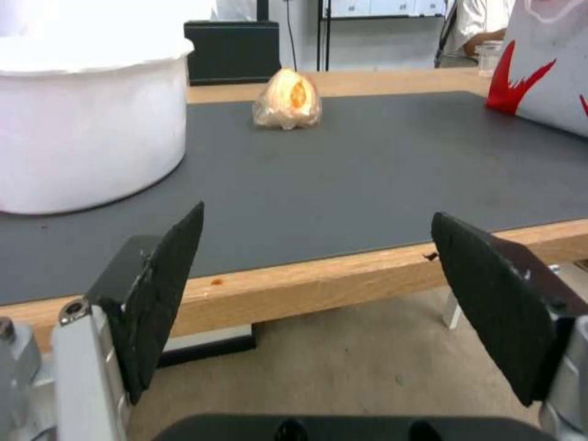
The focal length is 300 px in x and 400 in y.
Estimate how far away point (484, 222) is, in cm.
27.1
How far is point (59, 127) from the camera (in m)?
0.235
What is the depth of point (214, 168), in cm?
34.4
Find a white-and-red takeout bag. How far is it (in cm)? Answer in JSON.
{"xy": [545, 80], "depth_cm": 42.5}
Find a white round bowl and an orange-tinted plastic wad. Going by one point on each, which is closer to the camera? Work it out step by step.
White round bowl: at (86, 123), depth ≈ 24.2 cm
Orange-tinted plastic wad: at (288, 99), depth ≈ 42.2 cm
Depths: 24.2 < 42.2
Answer: white round bowl
